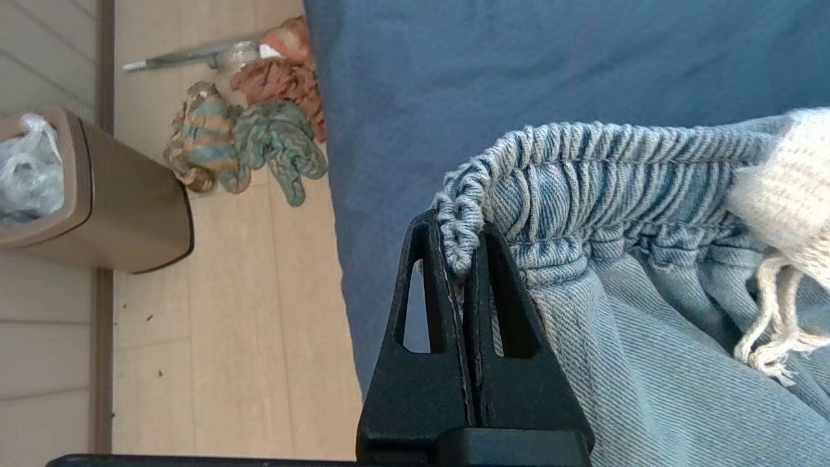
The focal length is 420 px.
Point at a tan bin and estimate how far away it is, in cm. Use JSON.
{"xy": [119, 227], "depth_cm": 68.5}
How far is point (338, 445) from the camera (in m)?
0.76
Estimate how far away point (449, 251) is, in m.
0.11
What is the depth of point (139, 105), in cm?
96.8
